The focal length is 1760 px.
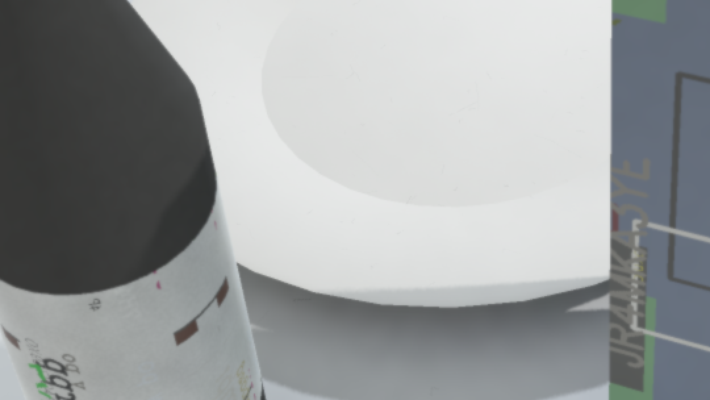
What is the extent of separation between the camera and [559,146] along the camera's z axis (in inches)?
22.42

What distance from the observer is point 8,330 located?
41.6 cm

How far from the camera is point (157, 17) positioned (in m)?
0.621

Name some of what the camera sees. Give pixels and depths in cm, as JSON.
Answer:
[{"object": "plate", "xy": [405, 82], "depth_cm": 59.9}]

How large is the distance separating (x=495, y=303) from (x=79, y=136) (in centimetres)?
17.8

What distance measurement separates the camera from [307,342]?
52.7cm

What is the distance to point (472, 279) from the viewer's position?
1.707 feet

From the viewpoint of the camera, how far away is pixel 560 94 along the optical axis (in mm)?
587

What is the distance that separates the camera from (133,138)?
0.376m

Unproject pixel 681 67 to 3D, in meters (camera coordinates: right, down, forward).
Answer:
(0.067, -0.027, 0.359)

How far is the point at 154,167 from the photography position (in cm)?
38.1

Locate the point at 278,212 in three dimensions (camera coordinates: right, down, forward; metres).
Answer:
(-0.024, 0.004, 0.551)
